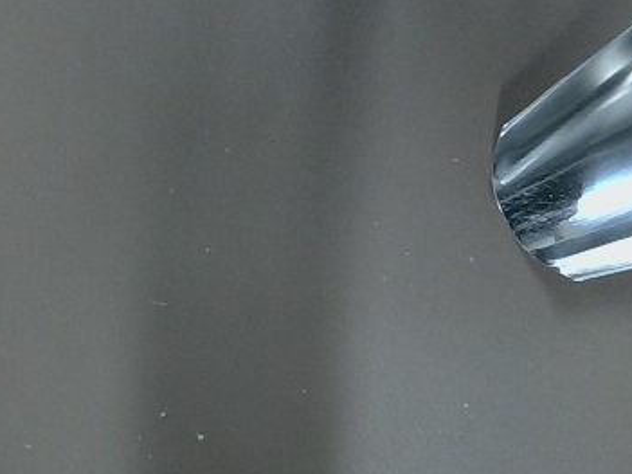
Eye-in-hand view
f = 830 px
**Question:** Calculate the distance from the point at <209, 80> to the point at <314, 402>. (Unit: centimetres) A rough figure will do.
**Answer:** It's about 15cm.

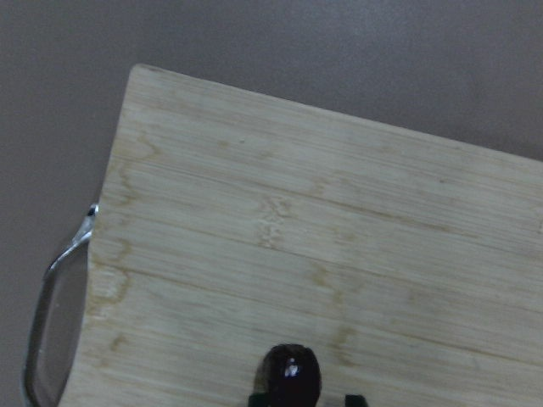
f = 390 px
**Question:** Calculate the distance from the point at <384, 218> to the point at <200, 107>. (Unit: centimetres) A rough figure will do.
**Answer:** It's about 9cm.

